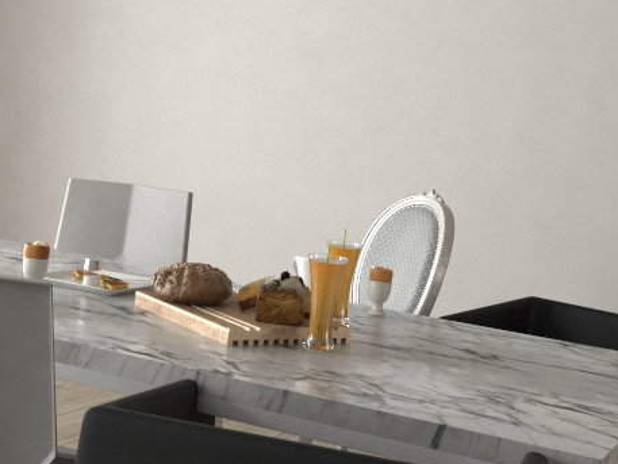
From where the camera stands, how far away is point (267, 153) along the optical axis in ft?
17.3

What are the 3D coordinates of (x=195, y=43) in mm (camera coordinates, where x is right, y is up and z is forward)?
(-516, 853, 5397)

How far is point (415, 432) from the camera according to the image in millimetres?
1697

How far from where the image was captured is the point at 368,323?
2429 mm

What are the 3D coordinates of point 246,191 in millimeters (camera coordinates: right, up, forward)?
(-276, 181, 5314)

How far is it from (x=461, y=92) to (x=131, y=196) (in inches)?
75.8

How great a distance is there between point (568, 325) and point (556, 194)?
71.5 inches

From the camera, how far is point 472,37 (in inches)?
190

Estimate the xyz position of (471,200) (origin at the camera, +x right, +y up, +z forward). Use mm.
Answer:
(657, 127, 4868)

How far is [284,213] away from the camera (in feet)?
17.2

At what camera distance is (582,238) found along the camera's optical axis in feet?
15.4

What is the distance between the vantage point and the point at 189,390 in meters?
1.81

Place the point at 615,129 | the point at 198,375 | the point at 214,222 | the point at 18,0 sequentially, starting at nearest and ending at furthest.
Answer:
the point at 198,375
the point at 615,129
the point at 214,222
the point at 18,0

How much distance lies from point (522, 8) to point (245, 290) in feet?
9.34

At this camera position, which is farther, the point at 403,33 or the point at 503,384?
the point at 403,33

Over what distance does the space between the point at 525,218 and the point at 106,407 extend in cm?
344

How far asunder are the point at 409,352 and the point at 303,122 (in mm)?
3087

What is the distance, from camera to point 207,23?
5.36 m

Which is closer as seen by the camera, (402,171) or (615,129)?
(615,129)

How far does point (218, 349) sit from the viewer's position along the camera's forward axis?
2.02 meters

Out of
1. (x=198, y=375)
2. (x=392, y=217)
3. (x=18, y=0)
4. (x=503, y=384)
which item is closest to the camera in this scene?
(x=198, y=375)

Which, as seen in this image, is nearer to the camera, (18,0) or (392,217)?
(392,217)

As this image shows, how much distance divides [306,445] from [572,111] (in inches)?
136
